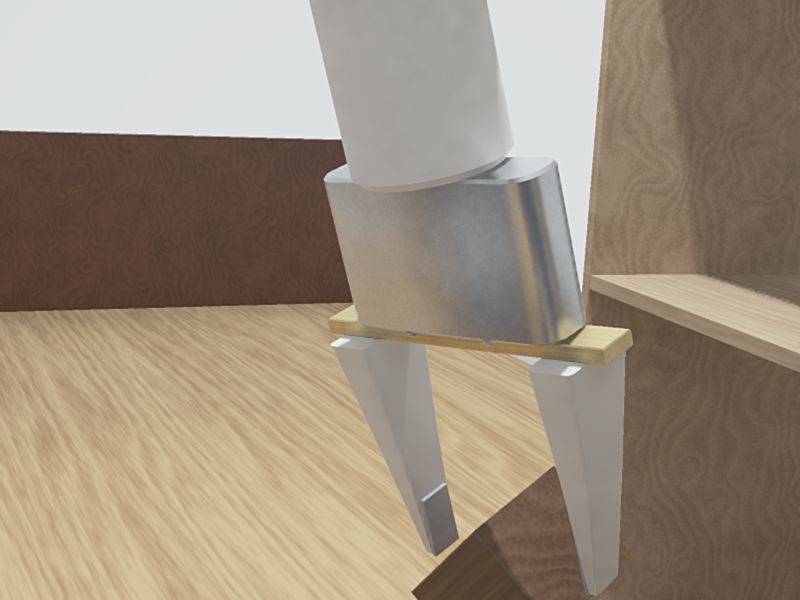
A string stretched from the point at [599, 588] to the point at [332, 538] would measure 51.5 cm.
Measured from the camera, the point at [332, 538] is 96.0 cm away.
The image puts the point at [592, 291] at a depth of 66.9 cm.
